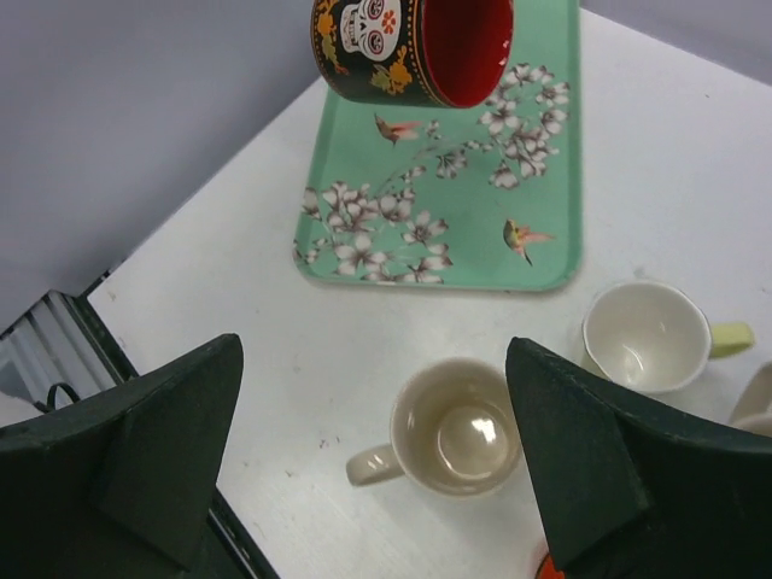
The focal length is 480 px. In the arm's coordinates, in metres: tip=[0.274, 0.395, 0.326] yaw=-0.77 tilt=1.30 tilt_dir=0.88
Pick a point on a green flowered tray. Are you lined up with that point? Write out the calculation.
Green flowered tray: at (422, 196)
Going straight down, the gripper lands at: (458, 439)
Error right in the picture ≈ -0.030 m
Error up in the picture ≈ 0.269 m
Picture right, in the arm's axes = (cos(yaw), sin(yaw)) = (cos(-0.77), sin(-0.77)) = (0.718, -0.696)
Picture up, in the arm's axes = (-sin(yaw), cos(yaw)) = (0.696, 0.718)
Move = error right × picture right + error up × picture up = -0.030 × (0.718, -0.696) + 0.269 × (0.696, 0.718) = (0.166, 0.214) m
Goal = tip + move = (0.274, 0.395) + (0.166, 0.214) = (0.440, 0.609) m
Distance to move = √(0.166² + 0.214²) = 0.271 m
Lined up (within 0.02 m)? 0.271 ≥ 0.02, so no
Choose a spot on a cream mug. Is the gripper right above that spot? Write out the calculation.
Cream mug: at (649, 340)
Going straight down, the gripper lands at: (458, 439)
Error right in the picture ≈ 0.149 m
Error up in the picture ≈ 0.065 m
Picture right, in the arm's axes = (cos(yaw), sin(yaw)) = (cos(-0.77), sin(-0.77)) = (0.718, -0.696)
Picture up, in the arm's axes = (-sin(yaw), cos(yaw)) = (0.696, 0.718)
Move = error right × picture right + error up × picture up = 0.149 × (0.718, -0.696) + 0.065 × (0.696, 0.718) = (0.152, -0.057) m
Goal = tip + move = (0.274, 0.395) + (0.152, -0.057) = (0.426, 0.338) m
Distance to move = √(0.152² + (-0.057)²) = 0.162 m
Lined up (within 0.02 m)? 0.162 ≥ 0.02, so no
